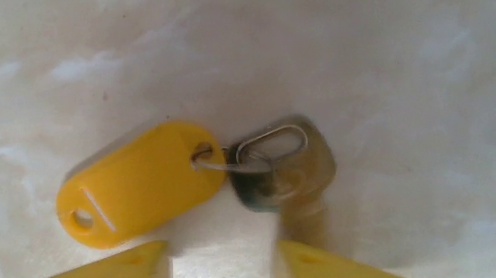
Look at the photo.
[request] Does the yellow plastic tag seen at (142, 183) fall outside a 1 cm radius around the gripper's fingertips?
[reply] Yes
[request] Holding the gripper in place, would the keys seen at (279, 168) need a rightward shift to come in line with it?
[reply] No
